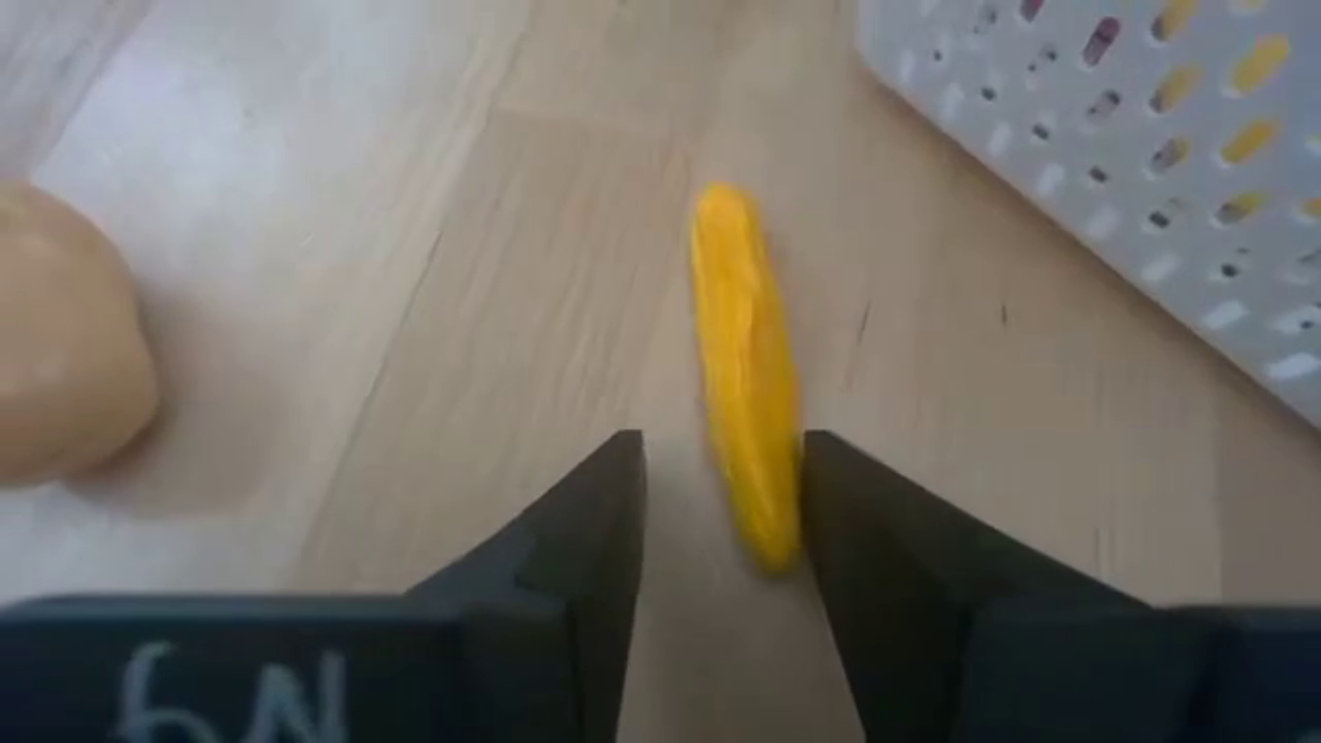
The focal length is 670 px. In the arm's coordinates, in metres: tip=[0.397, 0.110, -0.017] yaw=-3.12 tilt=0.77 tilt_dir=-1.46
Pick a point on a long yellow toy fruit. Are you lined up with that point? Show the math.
Long yellow toy fruit: at (739, 312)
Where the gripper would land if it went straight down: (722, 480)
Error right in the image ≈ 0.002 m
Error up in the image ≈ 0.022 m
Image right, in the arm's axes = (cos(yaw), sin(yaw)) = (cos(-3.12), sin(-3.12)) = (-1.000, -0.022)
Image up, in the arm's axes = (-sin(yaw), cos(yaw)) = (0.022, -1.000)
Move = error right * image right + error up * image up = 0.002 * (-1.000, -0.022) + 0.022 * (0.022, -1.000) = (-0.002, -0.022) m
Goal = tip + move = (0.397, 0.110) + (-0.002, -0.022) = (0.395, 0.088) m
Distance to move = sqrt((-0.002)^2 + (-0.022)^2) = 0.022 m
Lined up (within 0.02 m)? 0.022 >= 0.02, so no
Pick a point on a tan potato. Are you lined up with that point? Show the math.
Tan potato: at (79, 399)
Where the gripper would land if it went straight down: (722, 480)
Error right in the image ≈ -0.093 m
Error up in the image ≈ 0.006 m
Image right, in the arm's axes = (cos(yaw), sin(yaw)) = (cos(-3.12), sin(-3.12)) = (-1.000, -0.022)
Image up, in the arm's axes = (-sin(yaw), cos(yaw)) = (0.022, -1.000)
Move = error right * image right + error up * image up = -0.093 * (-1.000, -0.022) + 0.006 * (0.022, -1.000) = (0.093, -0.004) m
Goal = tip + move = (0.397, 0.110) + (0.093, -0.004) = (0.490, 0.106) m
Distance to move = sqrt(0.093^2 + (-0.004)^2) = 0.093 m
Lined up (within 0.02 m)? 0.093 >= 0.02, so no
